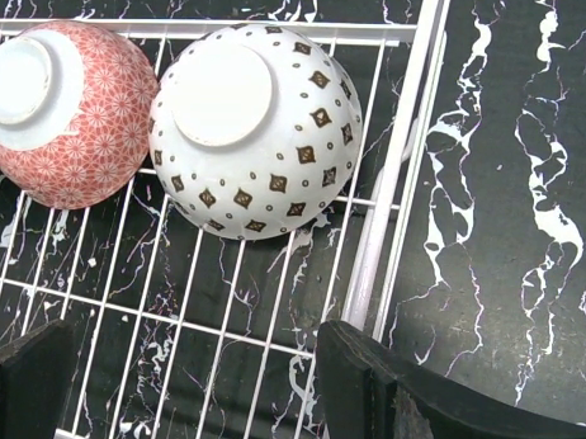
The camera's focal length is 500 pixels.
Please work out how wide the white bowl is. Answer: About 4.1 in.
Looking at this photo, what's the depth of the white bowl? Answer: About 8.5 in.
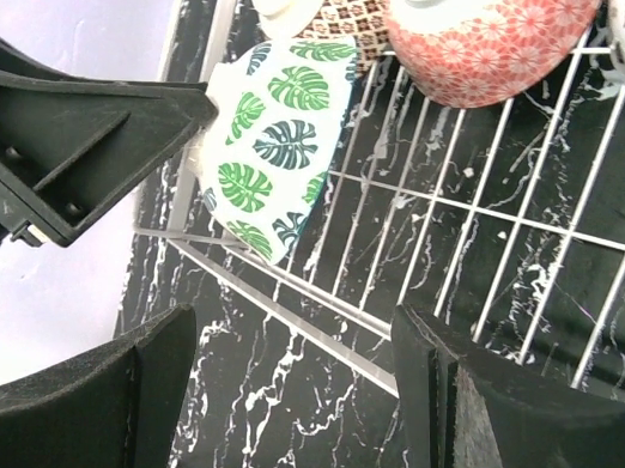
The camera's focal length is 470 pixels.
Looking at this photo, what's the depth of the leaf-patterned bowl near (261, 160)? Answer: About 7.7 in.
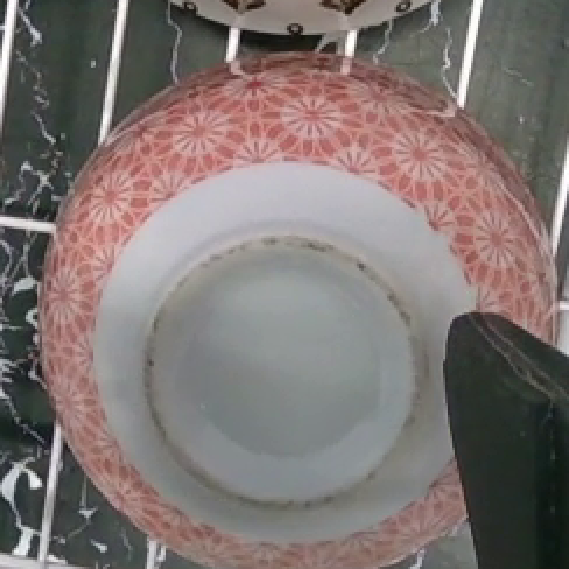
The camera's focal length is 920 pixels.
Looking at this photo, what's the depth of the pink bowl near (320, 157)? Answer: About 6.4 in.
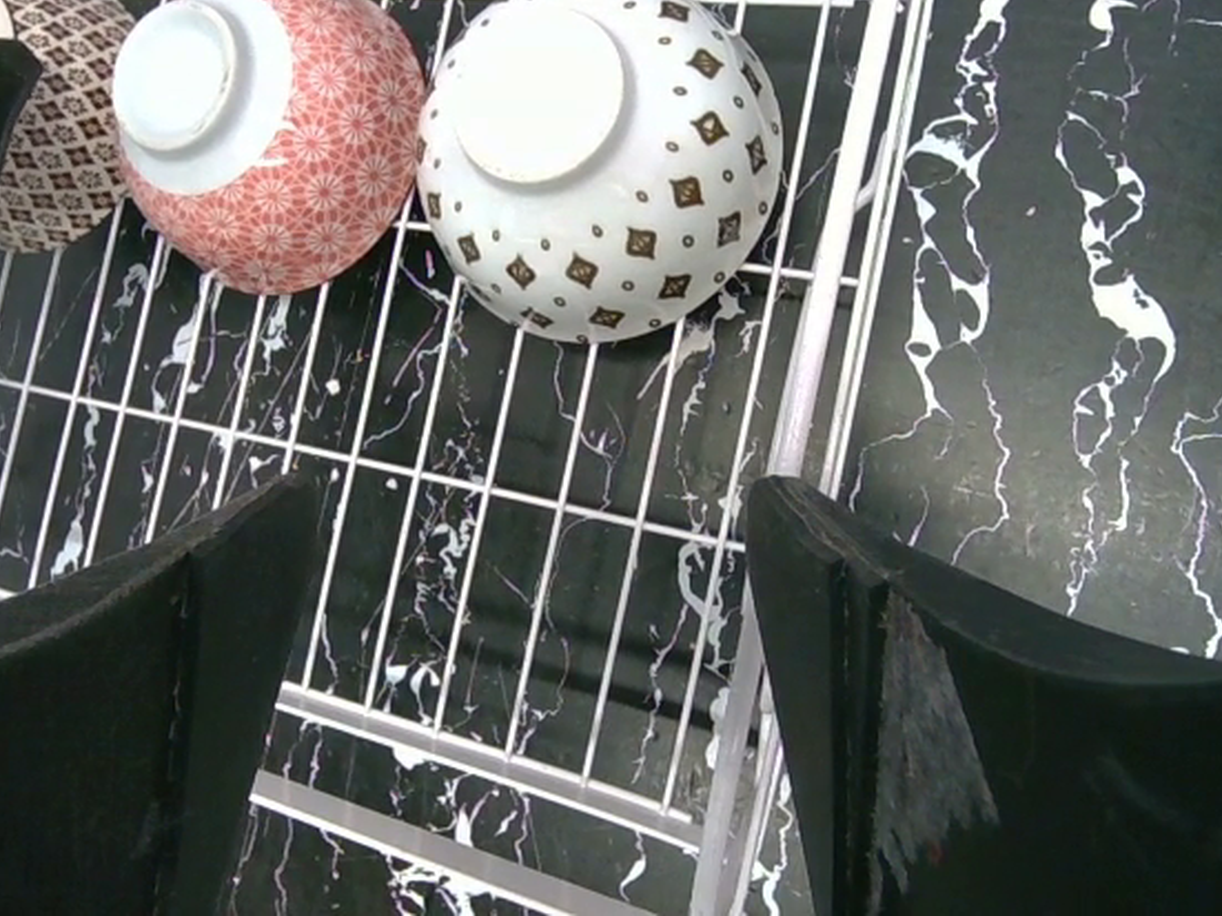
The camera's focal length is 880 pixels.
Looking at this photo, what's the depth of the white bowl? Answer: About 8.7 in.
